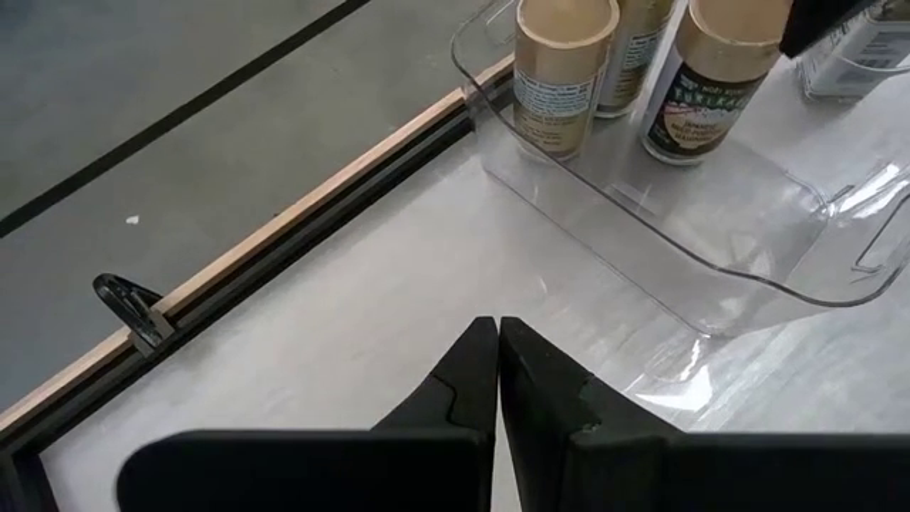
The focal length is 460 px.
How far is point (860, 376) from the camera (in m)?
0.279
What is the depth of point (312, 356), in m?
0.321
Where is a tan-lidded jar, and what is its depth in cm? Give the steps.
Pixel: (565, 71)
Opposite edges: (513, 75), (599, 80)
Size in the image = sqrt((599 - 513)^2 + (80 - 75)^2) = 86 px
True size ≈ 5.4 cm
Distance from the camera = focal length * true size / size in the image = 460 * 5.4 / 86 = 28.9 cm
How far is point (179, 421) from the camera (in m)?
0.313
